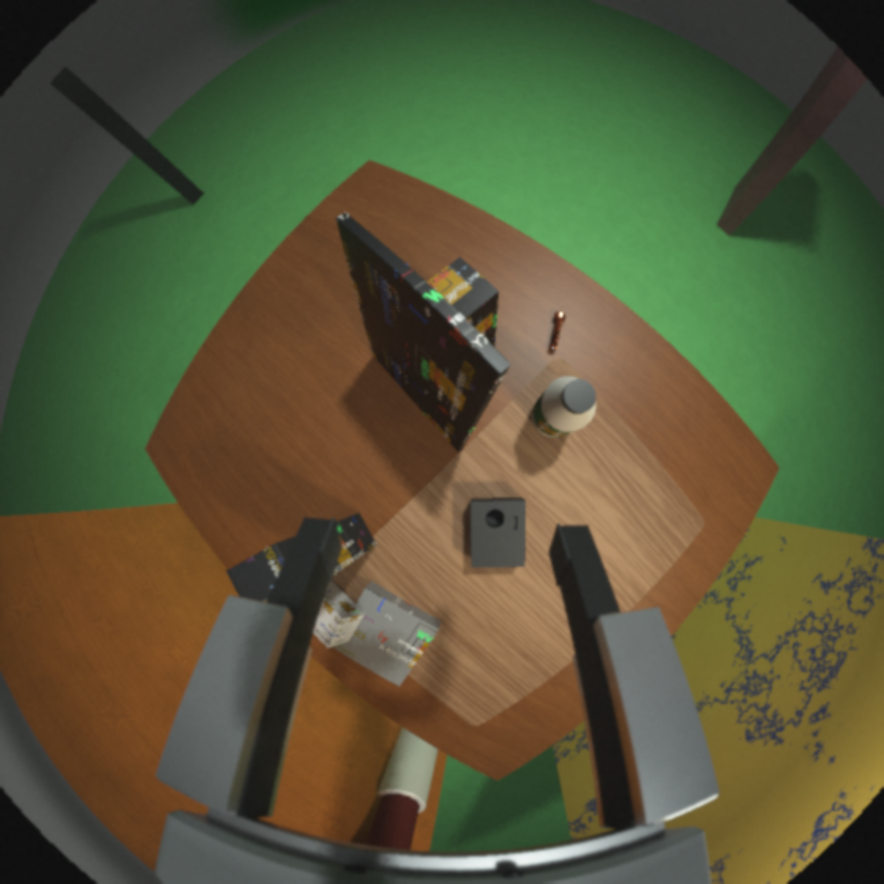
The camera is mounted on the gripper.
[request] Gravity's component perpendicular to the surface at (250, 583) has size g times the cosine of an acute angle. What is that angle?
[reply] Approx. 0 deg.
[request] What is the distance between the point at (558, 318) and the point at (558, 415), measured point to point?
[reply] Approx. 6.5 in.
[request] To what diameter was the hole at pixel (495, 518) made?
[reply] Approx. 0.8 in.
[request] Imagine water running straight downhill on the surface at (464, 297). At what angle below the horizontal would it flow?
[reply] Approx. 0 deg.
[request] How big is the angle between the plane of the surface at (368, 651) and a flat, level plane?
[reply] Approx. 0 deg.
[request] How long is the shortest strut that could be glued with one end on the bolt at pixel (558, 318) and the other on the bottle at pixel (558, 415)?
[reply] Approx. 2.1 in.
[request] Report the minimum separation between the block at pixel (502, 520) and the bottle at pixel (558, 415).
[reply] Approx. 3.1 in.
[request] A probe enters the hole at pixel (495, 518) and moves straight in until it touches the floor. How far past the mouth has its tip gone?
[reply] Approx. 1.0 in.
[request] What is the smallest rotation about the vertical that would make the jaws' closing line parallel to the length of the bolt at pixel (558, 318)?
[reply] Approx. 75 deg.
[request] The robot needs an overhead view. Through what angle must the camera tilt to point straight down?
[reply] Approx. 8 deg.
